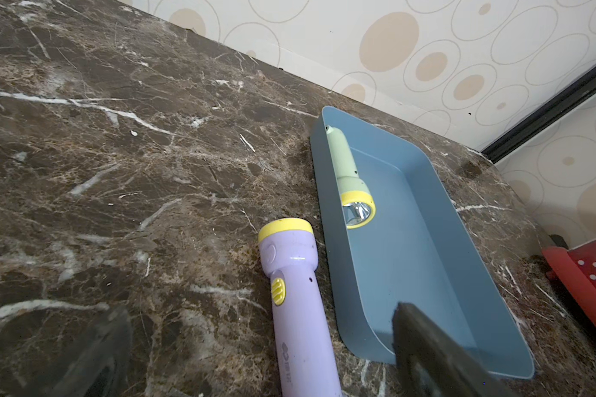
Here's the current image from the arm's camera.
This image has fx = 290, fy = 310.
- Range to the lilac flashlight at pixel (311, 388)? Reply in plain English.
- Around 169 mm.
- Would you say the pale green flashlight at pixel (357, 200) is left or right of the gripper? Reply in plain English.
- For the pale green flashlight at pixel (357, 200), it's right.
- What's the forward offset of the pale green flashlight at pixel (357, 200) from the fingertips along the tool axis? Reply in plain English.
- Something like 172 mm.
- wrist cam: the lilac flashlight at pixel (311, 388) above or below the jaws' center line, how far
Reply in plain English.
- Shift 101 mm down to line up.
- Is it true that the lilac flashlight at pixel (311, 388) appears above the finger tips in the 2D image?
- No.
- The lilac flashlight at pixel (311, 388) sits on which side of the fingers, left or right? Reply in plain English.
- Looks like right.
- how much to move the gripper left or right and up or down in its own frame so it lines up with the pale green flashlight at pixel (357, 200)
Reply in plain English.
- In the gripper's own frame, pointing the fingers straight at the pale green flashlight at pixel (357, 200) calls for a shift of 94 mm right and 73 mm down.
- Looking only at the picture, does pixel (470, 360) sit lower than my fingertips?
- Yes.
